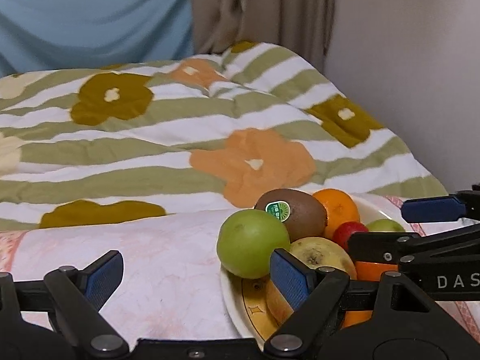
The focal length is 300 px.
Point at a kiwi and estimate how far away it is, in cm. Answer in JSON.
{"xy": [302, 215], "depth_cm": 23.5}
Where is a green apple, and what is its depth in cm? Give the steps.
Location: (247, 238)
Opposite edges: (227, 269), (273, 216)
Span in the image = sqrt((273 - 227)**2 + (269 - 216)**2) = 70 px
Real span ~ 5.2 cm
Distance from the camera = focal length * real span / span in the image = 300 * 5.2 / 70 = 22.3 cm
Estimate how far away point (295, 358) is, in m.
0.057
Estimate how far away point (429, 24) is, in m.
0.640
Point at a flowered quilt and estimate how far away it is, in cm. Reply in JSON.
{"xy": [114, 143], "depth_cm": 72.1}
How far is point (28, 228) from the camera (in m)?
0.550
